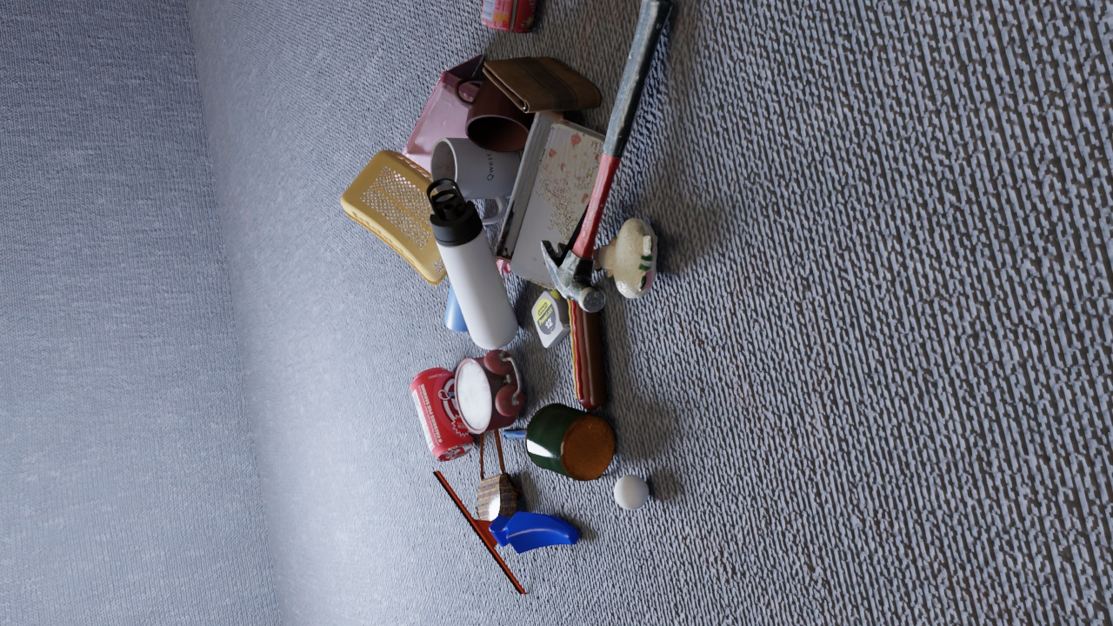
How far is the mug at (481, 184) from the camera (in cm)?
109.4
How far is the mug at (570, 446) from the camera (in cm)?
98.1
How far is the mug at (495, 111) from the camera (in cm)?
103.1
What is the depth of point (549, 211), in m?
0.95
